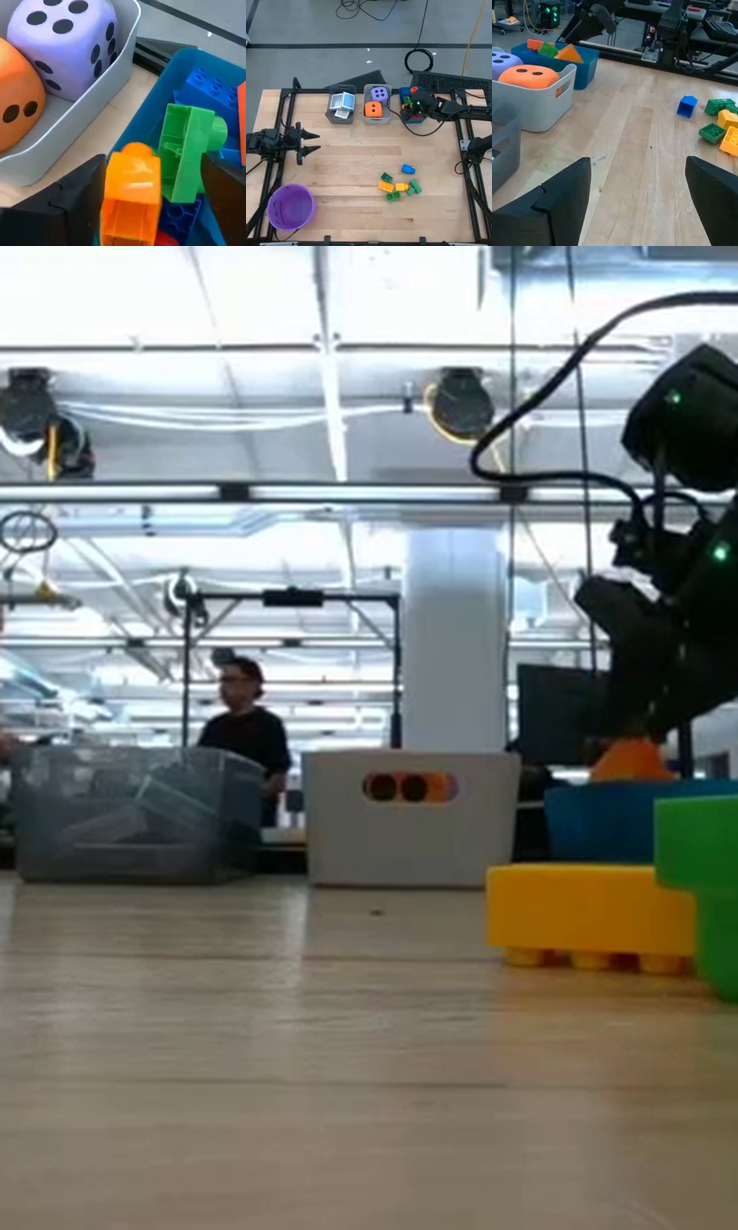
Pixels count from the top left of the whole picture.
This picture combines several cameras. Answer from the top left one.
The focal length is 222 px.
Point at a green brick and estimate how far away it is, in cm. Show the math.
Position in the image: (189, 151)
Endpoints: (178, 203), (200, 107)
Size in the image = √((200 − 178)² + (203 − 107)²) = 98 px
Physical size ≈ 6.0 cm
Depth = focal length × physical size ÷ size in the image = 222 × 6.0 ÷ 98 = 13.6 cm
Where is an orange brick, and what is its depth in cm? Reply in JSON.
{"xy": [132, 191], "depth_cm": 10.6}
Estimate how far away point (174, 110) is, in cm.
15.6
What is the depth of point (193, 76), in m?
0.187
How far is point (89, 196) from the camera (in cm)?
7.7
